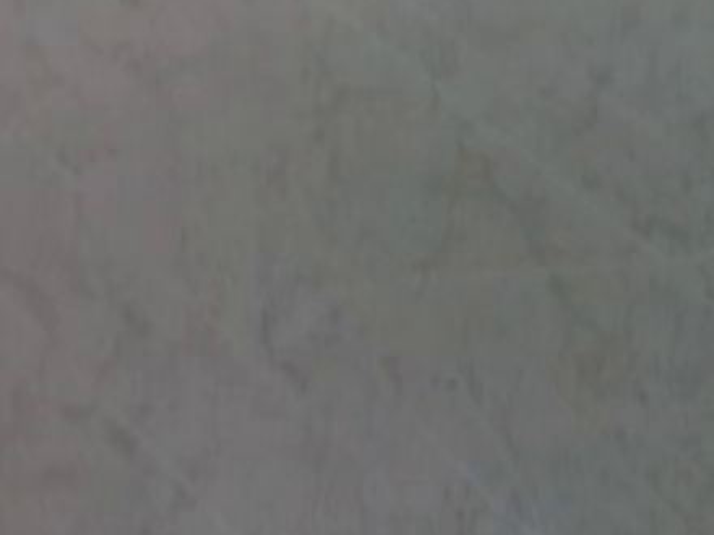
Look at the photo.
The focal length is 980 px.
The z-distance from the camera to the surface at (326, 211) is 49.9 cm.
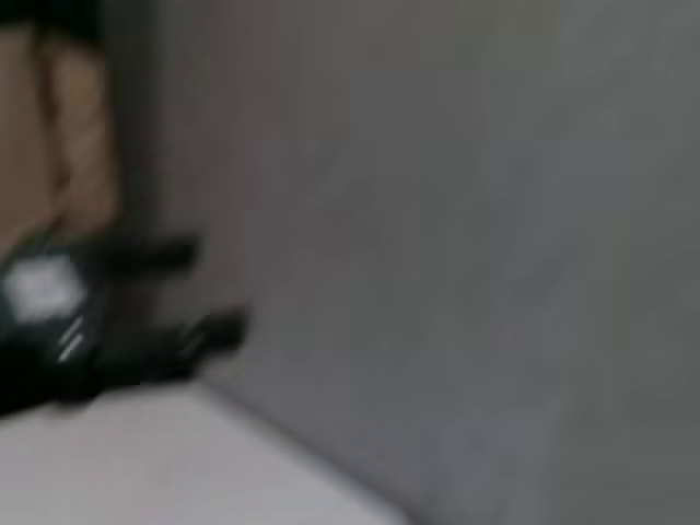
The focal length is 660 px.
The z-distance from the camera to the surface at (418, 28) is 59.1 cm.
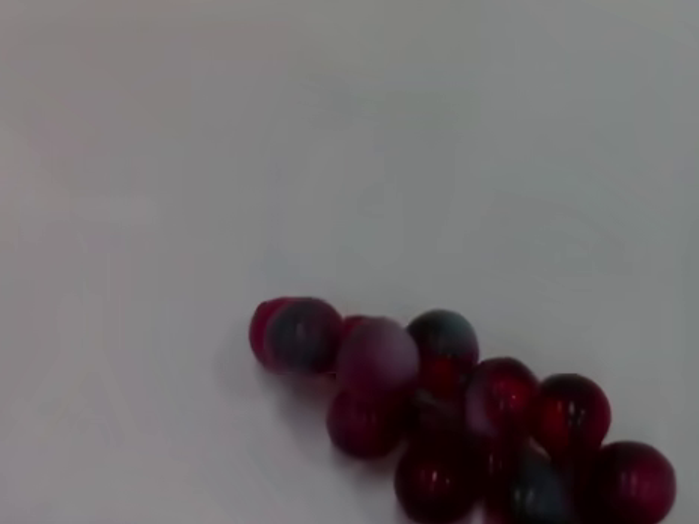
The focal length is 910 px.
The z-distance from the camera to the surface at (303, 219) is 26.8 cm.
